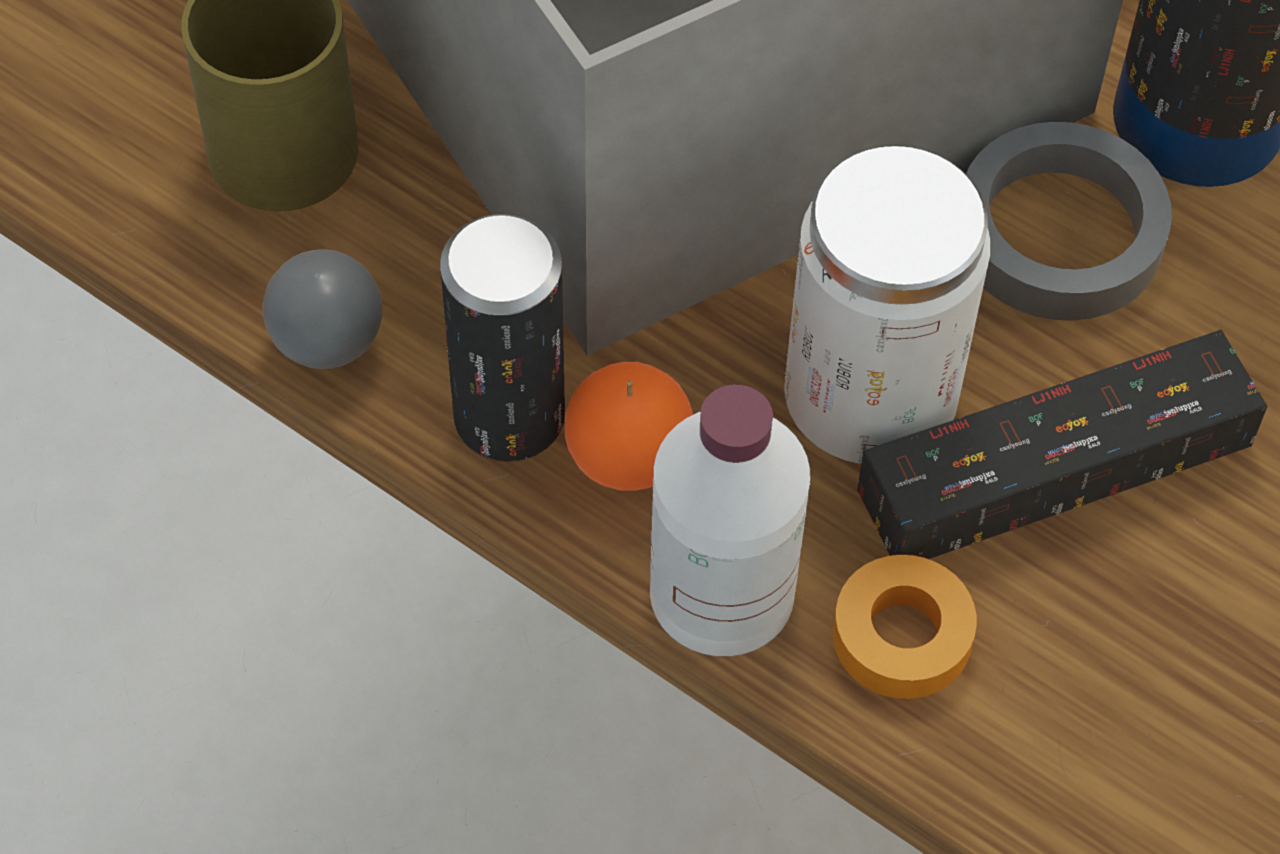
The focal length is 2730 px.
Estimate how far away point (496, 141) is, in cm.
129.7
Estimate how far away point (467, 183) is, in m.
1.373
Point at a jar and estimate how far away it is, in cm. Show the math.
Location: (884, 299)
Edges: (795, 286), (974, 324)
Span in the image = sqrt((974 - 795)^2 + (324 - 286)^2) = 183 px
Real span ≈ 8.2 cm
Distance = focal length * real span / span in the image = 2730 * 8.2 / 183 = 122.3 cm
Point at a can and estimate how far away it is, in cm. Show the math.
Location: (504, 336)
Edges: (447, 339), (562, 336)
Span in the image = sqrt((562 - 447)^2 + (339 - 336)^2) = 115 px
Real span ≈ 5.1 cm
Distance = focal length * real span / span in the image = 2730 * 5.1 / 115 = 121.1 cm
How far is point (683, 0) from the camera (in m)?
1.432
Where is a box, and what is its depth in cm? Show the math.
Location: (1060, 448)
Edges: (869, 513), (1253, 383)
Span in the image = sqrt((1253 - 869)^2 + (513 - 383)^2) = 405 px
Real span ≈ 19.0 cm
Distance = focal length * real span / span in the image = 2730 * 19.0 / 405 = 128.1 cm
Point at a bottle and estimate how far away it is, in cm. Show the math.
Location: (727, 524)
Edges: (652, 517), (803, 523)
Span in the image = sqrt((803 - 652)^2 + (523 - 517)^2) = 151 px
Real span ≈ 6.5 cm
Distance = focal length * real span / span in the image = 2730 * 6.5 / 151 = 117.5 cm
